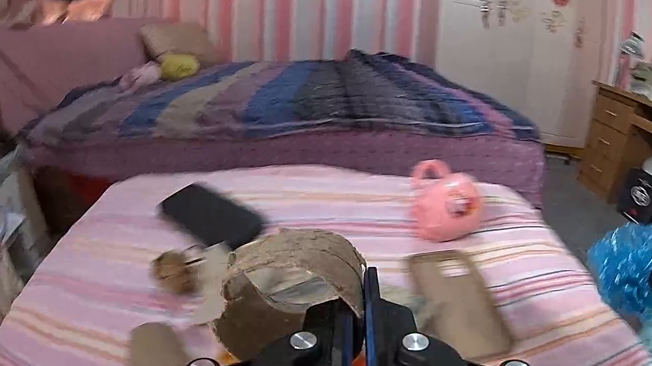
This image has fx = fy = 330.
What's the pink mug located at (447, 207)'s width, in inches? 3.3 in
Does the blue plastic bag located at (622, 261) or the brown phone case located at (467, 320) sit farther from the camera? the brown phone case
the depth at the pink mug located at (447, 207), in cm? 36.3 cm
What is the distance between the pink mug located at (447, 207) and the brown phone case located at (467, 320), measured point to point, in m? 0.135 m
